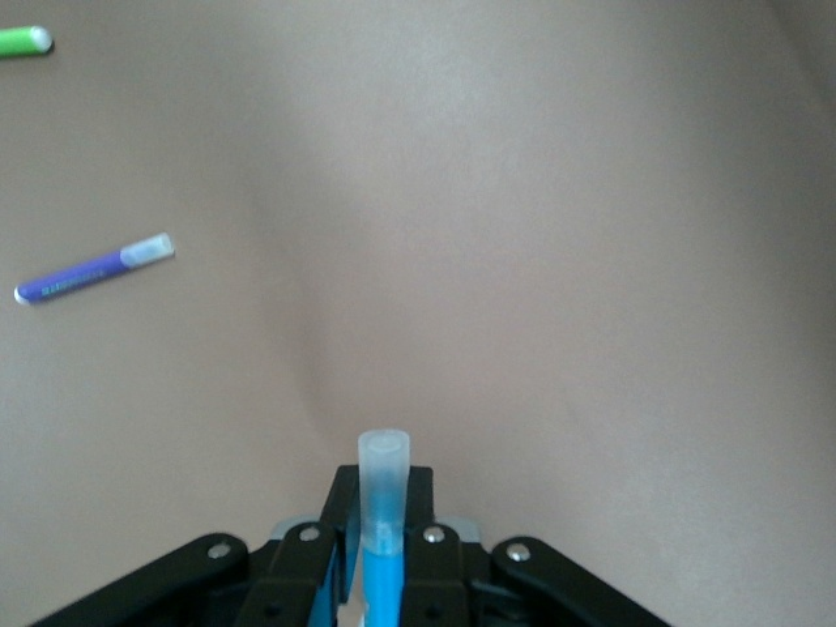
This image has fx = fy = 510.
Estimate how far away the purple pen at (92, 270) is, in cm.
40.9
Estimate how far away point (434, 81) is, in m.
0.358
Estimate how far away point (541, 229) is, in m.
0.353
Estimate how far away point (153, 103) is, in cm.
38.3
